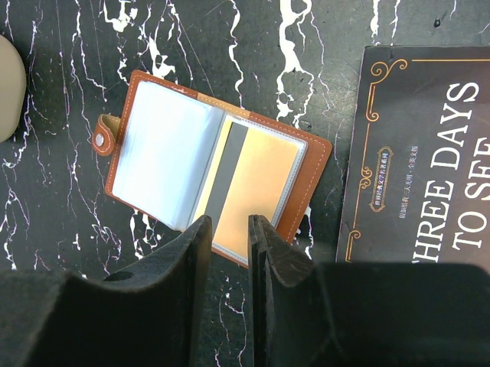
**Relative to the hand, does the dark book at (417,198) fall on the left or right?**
right

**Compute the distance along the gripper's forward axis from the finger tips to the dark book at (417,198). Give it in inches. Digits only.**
0.8

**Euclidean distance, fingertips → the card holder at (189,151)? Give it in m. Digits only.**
0.079

